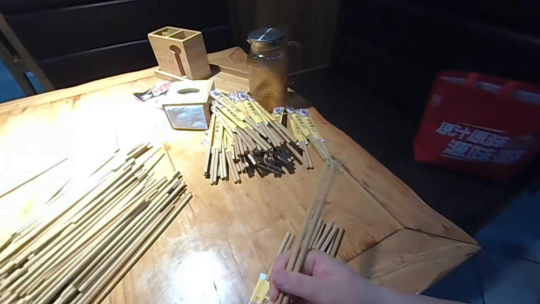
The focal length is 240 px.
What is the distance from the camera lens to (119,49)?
163.9 centimetres

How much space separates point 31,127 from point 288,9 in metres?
1.446

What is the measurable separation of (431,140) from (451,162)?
0.425 ft

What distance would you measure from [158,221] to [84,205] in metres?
0.149

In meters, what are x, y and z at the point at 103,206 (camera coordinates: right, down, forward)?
(-0.326, 0.107, 0.476)

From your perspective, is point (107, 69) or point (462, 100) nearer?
point (462, 100)

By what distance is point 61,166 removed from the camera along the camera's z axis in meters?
0.615

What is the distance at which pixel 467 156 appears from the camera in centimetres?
88.0

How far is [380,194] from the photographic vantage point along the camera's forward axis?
0.511 m

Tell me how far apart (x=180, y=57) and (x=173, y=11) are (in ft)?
3.508

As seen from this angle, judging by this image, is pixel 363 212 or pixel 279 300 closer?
pixel 279 300

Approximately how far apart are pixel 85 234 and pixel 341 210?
1.569 feet

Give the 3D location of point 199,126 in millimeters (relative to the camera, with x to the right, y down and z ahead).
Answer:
(-198, -71, 682)

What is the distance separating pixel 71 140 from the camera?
2.241 ft

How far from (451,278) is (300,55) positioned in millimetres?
1616

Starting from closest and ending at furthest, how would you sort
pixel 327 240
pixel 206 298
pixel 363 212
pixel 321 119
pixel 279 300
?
pixel 279 300
pixel 206 298
pixel 327 240
pixel 363 212
pixel 321 119

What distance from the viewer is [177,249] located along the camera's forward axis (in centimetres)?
44.3

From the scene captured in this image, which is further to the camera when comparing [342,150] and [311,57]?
[311,57]

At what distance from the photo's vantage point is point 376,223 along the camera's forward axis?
0.463 metres

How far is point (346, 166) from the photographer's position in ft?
1.862

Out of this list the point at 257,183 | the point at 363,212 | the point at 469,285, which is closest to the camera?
the point at 363,212

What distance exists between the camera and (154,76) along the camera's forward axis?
0.964 m

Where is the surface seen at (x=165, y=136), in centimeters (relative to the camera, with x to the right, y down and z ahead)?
(-29.7, -4.4, 68.8)
